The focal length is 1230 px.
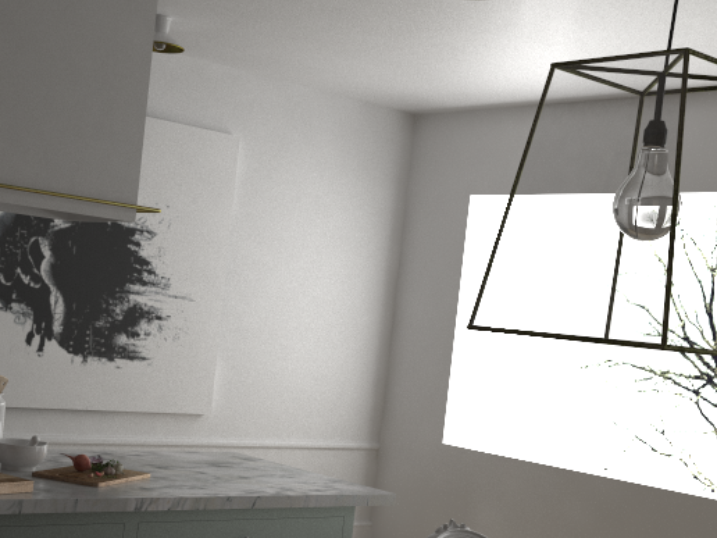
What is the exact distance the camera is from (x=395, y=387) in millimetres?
6533

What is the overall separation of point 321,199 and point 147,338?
1.24 meters

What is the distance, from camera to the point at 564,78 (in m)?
1.66

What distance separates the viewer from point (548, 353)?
6339 mm

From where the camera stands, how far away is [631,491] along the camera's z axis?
17.7 feet

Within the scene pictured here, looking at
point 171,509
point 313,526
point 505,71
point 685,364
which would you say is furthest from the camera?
point 685,364

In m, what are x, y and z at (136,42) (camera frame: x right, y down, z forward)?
(-0.65, -0.66, 3.64)

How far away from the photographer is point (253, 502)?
353 cm

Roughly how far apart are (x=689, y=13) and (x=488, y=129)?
6.92ft

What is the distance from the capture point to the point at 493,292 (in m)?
1.65

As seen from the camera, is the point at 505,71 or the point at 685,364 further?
the point at 685,364

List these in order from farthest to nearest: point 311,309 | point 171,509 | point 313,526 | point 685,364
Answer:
point 311,309 → point 685,364 → point 313,526 → point 171,509

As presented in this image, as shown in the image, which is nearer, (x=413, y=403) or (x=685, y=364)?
(x=685, y=364)

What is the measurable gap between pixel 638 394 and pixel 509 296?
4.47 metres

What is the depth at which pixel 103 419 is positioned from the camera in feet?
17.8

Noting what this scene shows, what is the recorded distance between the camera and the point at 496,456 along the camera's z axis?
5977mm

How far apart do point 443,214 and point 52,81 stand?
3239 mm

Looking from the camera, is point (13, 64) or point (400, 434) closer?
point (13, 64)

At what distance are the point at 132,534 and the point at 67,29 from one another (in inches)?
56.3

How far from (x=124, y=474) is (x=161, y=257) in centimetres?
210

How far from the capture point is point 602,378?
6.08 metres

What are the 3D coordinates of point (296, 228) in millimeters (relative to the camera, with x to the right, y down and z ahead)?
(-308, -198, 6130)

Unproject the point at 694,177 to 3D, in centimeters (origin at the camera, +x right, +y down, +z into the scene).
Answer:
(141, -38, 537)
